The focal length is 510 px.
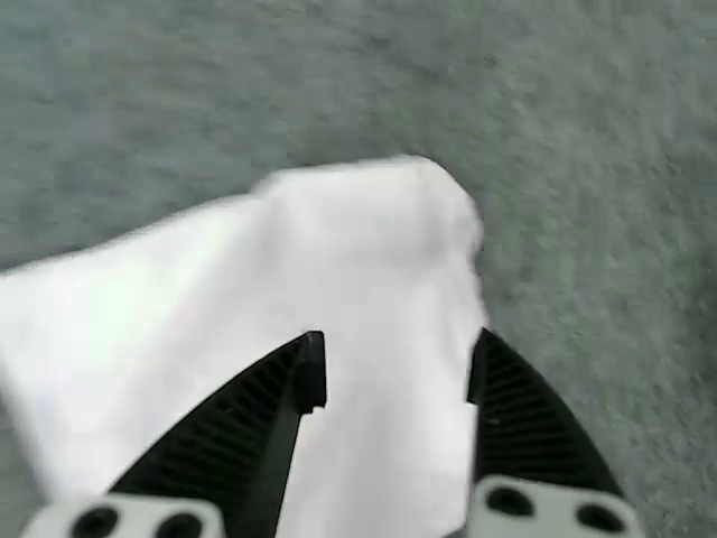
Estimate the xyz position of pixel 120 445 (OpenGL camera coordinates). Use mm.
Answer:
(-81, -66, -184)

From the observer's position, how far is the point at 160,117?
0.203m

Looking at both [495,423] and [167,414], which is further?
[167,414]

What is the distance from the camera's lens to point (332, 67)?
8.81 inches

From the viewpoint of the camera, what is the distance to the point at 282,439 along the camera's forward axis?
0.332 feet

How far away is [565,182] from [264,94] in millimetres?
144

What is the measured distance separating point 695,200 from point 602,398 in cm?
11.6

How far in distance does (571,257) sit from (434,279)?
0.230 feet

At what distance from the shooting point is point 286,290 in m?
0.204

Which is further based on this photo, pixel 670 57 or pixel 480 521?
pixel 670 57

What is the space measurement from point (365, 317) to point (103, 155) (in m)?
0.120

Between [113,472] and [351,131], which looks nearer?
[113,472]

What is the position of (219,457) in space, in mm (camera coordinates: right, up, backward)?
(-21, -33, -87)

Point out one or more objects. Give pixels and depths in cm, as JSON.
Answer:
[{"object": "white shirt", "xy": [281, 325], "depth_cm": 20.1}, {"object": "table", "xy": [605, 135], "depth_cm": 25.2}]

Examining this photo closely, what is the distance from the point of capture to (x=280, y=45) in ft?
0.721

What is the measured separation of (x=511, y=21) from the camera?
25.0 cm

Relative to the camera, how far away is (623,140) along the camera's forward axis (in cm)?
25.4

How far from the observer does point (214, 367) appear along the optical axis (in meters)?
0.194
